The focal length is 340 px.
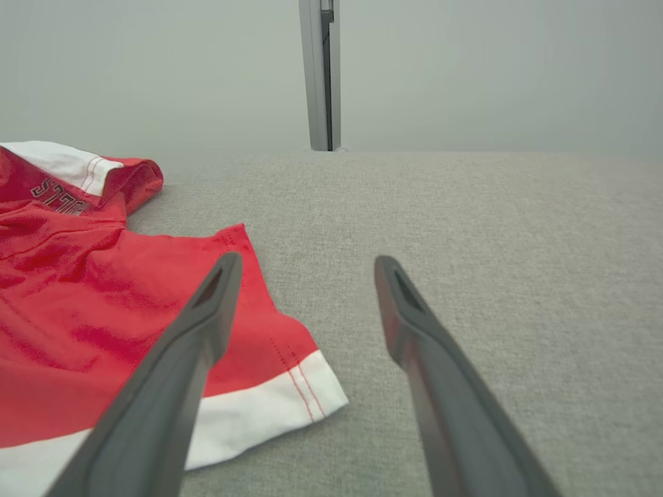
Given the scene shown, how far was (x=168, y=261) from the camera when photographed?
20.5 cm

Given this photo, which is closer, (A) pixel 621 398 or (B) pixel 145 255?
(A) pixel 621 398

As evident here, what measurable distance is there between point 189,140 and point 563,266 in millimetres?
713

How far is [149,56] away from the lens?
2.006 feet

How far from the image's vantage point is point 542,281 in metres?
0.21

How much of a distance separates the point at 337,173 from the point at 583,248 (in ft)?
0.69

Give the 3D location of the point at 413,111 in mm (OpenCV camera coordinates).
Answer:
(149, -251, 622)

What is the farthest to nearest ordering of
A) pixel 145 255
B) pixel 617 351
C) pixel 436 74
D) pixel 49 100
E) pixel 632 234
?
1. pixel 49 100
2. pixel 436 74
3. pixel 632 234
4. pixel 145 255
5. pixel 617 351

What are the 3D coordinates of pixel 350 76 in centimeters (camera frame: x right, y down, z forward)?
(3.3, -30.7, 59.8)

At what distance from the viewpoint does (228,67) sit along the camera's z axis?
60.9 cm

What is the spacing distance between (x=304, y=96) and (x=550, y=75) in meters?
0.41

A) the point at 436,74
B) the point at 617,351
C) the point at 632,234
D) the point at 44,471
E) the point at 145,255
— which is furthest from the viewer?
the point at 436,74

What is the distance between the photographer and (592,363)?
0.17 meters

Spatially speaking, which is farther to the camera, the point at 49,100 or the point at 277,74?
the point at 49,100

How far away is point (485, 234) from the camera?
0.810ft

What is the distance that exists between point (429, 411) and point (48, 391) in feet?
0.61

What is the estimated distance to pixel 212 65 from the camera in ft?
2.00

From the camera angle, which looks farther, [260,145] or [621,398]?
[260,145]

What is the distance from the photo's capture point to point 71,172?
23.7cm

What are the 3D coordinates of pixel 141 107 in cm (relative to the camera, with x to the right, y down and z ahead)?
(-39.8, -29.7, 67.6)

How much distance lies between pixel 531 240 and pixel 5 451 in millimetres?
323

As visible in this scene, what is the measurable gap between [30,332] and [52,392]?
0.05 m

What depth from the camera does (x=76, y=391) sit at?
15.6cm
